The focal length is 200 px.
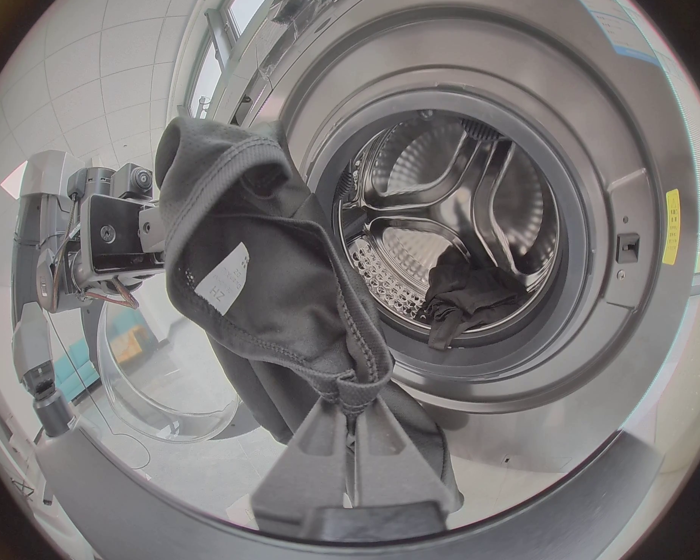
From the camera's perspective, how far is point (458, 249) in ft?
1.38

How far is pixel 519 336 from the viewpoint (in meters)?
0.18

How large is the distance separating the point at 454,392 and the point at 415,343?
0.313ft

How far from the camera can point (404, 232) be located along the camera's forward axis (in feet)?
1.64

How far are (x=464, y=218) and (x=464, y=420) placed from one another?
377 mm

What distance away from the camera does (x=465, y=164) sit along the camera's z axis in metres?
0.32

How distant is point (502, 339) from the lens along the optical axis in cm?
21.2

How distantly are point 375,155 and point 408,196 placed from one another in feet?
0.47

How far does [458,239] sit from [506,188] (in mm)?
150

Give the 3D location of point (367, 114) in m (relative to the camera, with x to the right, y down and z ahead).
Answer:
(0.015, -0.142, 0.137)

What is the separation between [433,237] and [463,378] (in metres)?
0.34

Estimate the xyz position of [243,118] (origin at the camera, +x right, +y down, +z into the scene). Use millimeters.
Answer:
(-159, -242, 217)

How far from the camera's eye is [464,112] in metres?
0.10

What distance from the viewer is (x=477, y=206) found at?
1.106 ft

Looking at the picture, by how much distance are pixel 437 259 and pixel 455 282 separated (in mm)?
150

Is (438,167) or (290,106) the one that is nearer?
(290,106)

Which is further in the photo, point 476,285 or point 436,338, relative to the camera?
point 476,285

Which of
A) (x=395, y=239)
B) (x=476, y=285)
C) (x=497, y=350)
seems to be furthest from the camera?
(x=395, y=239)

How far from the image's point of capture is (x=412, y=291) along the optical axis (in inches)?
21.26

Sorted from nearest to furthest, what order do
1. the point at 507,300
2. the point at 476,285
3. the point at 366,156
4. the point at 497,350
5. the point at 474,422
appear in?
the point at 497,350
the point at 474,422
the point at 507,300
the point at 476,285
the point at 366,156

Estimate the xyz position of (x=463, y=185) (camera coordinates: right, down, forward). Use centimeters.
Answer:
(22.7, -18.6, 33.6)

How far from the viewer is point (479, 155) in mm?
296
